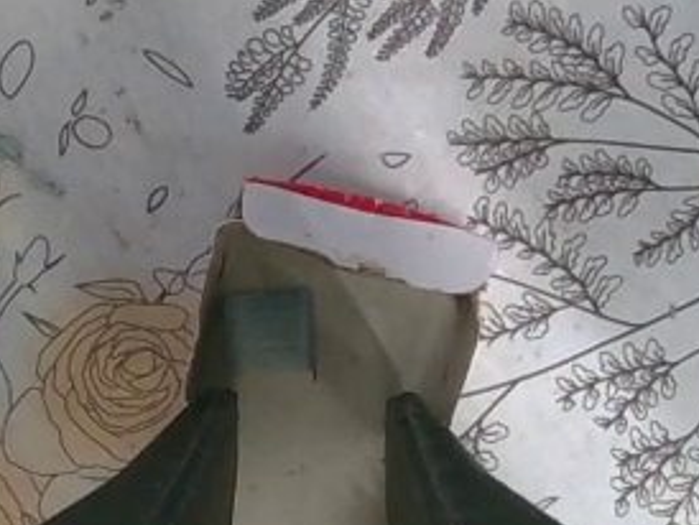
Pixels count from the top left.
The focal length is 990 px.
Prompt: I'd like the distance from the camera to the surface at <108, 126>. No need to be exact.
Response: about 15 cm

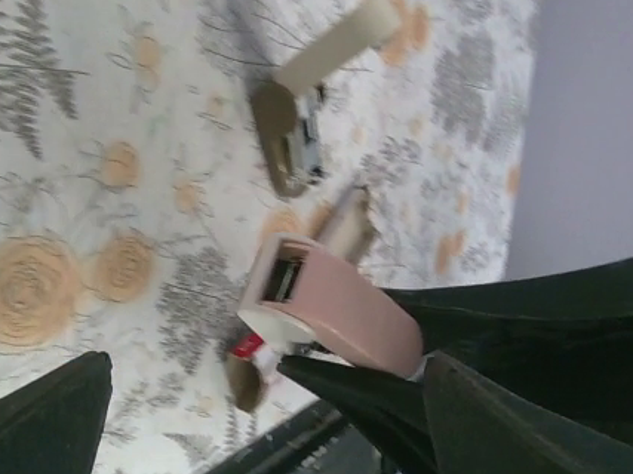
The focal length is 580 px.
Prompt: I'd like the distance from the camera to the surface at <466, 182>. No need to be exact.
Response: about 56 cm

